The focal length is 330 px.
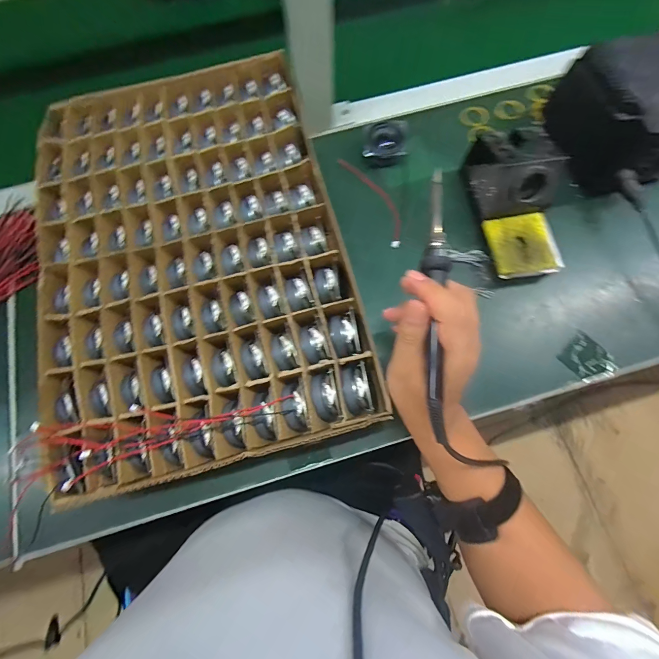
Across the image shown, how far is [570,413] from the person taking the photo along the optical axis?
1002 mm

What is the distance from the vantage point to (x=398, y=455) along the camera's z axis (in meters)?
0.46

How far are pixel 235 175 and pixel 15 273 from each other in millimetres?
260

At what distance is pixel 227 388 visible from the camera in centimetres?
29.2

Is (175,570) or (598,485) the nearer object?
(175,570)

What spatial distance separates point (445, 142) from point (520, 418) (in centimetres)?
88.2

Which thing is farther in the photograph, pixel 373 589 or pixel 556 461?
pixel 556 461

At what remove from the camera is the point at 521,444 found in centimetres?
100.7

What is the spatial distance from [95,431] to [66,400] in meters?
0.04

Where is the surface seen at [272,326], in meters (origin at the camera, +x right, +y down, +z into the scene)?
(-0.054, -0.003, 0.310)

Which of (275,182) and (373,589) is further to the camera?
(275,182)

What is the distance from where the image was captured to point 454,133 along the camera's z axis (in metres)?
0.43

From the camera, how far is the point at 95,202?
0.34 meters

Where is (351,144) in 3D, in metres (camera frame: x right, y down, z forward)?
(0.029, -0.240, 0.425)

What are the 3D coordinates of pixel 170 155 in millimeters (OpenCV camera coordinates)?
(-176, -193, 363)

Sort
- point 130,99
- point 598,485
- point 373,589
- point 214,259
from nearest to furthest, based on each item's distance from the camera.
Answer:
point 373,589, point 214,259, point 130,99, point 598,485

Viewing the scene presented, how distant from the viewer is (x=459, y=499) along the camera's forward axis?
283 mm

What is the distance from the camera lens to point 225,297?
1.061ft

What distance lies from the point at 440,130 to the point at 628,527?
128.4 cm

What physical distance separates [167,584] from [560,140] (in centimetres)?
63.1

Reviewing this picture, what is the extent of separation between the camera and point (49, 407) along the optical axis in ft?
0.98

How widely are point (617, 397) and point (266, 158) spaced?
1.22m

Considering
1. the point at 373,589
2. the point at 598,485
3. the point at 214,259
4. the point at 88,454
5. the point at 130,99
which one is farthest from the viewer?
the point at 598,485
